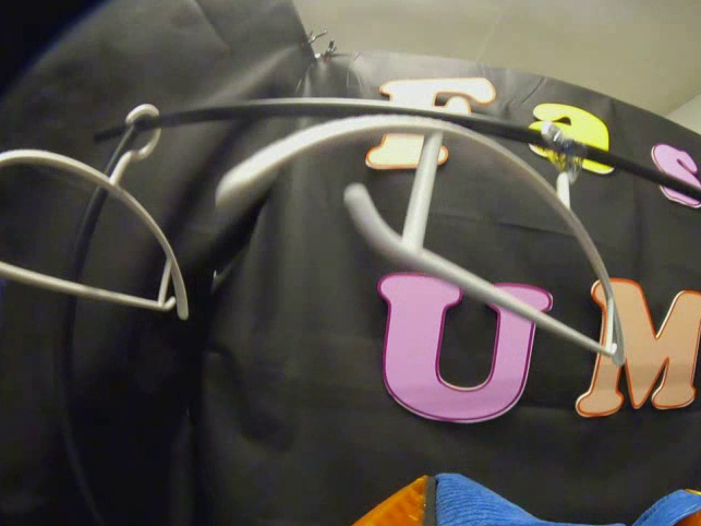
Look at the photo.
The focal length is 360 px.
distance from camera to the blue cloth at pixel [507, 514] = 77 mm
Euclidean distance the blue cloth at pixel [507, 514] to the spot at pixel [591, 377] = 552 mm
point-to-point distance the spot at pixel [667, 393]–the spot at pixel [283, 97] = 1128 mm
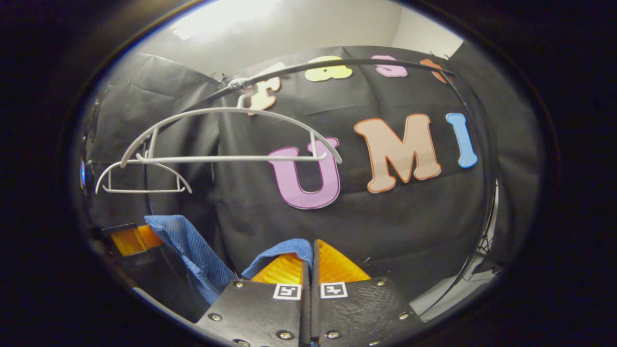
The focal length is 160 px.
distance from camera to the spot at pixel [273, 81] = 642 mm
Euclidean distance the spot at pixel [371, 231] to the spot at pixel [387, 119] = 494 mm
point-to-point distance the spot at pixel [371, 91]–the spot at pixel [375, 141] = 283 mm
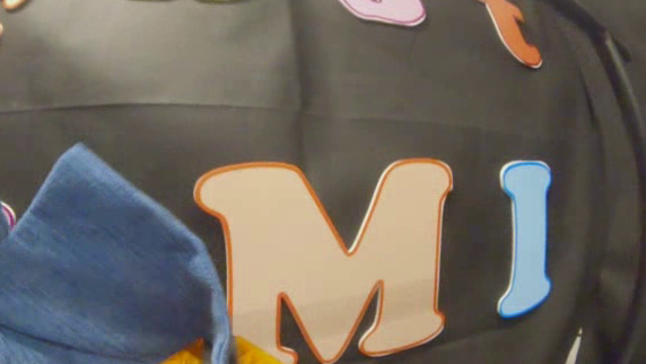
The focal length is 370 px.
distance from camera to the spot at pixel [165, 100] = 394 mm
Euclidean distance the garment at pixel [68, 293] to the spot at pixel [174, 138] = 291 mm
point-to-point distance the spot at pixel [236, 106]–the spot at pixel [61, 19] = 311 mm
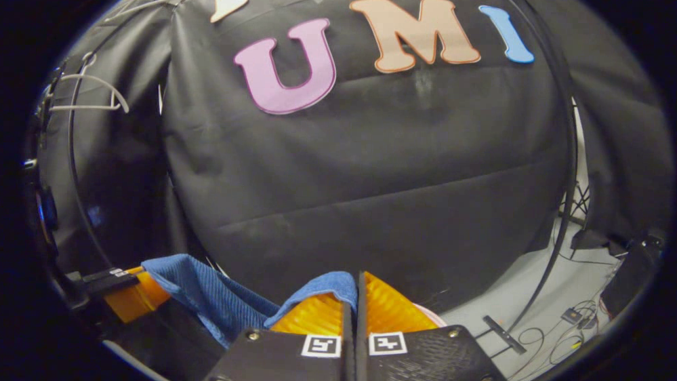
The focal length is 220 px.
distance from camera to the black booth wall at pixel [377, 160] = 513 mm
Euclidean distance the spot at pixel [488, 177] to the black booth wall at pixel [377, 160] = 320 mm
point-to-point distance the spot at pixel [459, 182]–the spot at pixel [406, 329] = 522 mm
